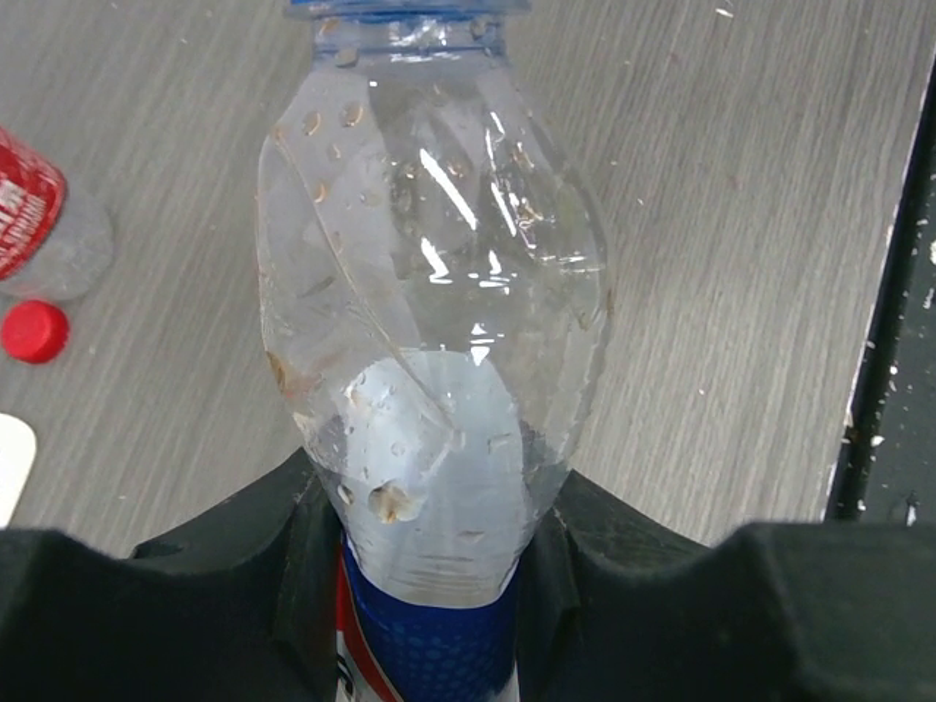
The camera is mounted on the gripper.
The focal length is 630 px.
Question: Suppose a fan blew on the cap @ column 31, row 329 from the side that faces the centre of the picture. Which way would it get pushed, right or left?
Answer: Left.

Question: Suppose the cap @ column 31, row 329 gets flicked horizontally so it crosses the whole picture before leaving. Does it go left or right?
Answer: Right.

